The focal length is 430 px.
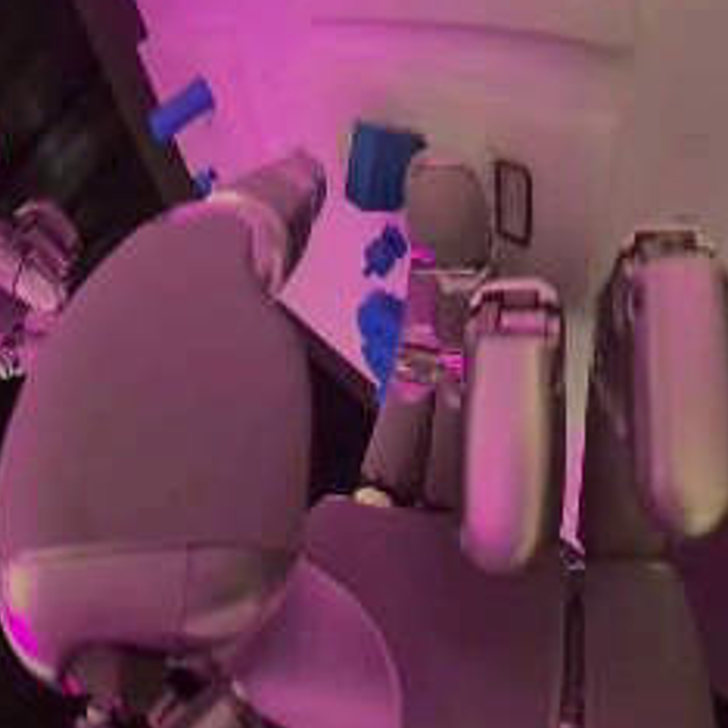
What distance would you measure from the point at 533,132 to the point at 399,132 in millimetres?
48

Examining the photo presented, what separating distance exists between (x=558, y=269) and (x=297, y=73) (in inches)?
4.74

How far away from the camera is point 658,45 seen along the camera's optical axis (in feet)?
0.211

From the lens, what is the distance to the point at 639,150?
82 mm

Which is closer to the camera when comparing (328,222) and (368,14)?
(368,14)

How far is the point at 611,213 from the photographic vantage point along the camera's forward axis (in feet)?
0.319

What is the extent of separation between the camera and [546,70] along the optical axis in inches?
3.41

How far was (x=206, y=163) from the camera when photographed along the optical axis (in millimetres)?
290

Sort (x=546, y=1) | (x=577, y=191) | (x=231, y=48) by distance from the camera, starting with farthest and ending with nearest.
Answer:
(x=231, y=48)
(x=577, y=191)
(x=546, y=1)

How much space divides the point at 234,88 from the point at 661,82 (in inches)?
8.00

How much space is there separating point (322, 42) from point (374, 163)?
4.6 cm

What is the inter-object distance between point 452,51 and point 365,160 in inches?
1.63

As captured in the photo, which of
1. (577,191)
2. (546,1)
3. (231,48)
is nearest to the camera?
(546,1)

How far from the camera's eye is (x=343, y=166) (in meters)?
0.172

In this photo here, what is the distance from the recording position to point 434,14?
94 mm

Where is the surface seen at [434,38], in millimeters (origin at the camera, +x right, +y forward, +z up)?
(21, 103, 73)

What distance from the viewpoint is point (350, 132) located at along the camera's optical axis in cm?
15.5

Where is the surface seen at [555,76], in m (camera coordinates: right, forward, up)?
(0.047, 0.086, 0.054)

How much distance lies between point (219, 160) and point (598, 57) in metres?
0.255

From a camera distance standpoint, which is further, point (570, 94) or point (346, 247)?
point (346, 247)

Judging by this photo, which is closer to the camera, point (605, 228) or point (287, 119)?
point (605, 228)

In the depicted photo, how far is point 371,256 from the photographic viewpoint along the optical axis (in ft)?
0.593

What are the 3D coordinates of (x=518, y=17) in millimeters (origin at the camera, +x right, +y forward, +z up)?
(37, 80, 62)
